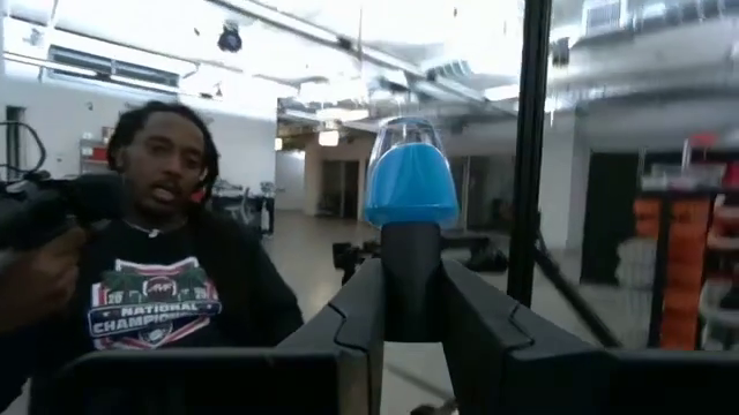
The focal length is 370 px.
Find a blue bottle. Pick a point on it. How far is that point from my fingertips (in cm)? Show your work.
Where the fingertips would meet: at (408, 273), depth ≈ 10.9 cm
Blue bottle: at (411, 174), depth ≈ 9.4 cm
Forward = object depth - fingertip depth = 9.4 - 10.9 = -1.5 cm
Right of the fingertips ≈ -0.1 cm
Down from the fingertips ≈ -2.7 cm
Distance = √(forward² + right² + down²) = √((-1.5)² + (-0.1)² + (-2.7)²) = 3.1 cm
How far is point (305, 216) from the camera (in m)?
5.62
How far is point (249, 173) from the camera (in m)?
5.15
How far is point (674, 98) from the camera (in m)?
3.80
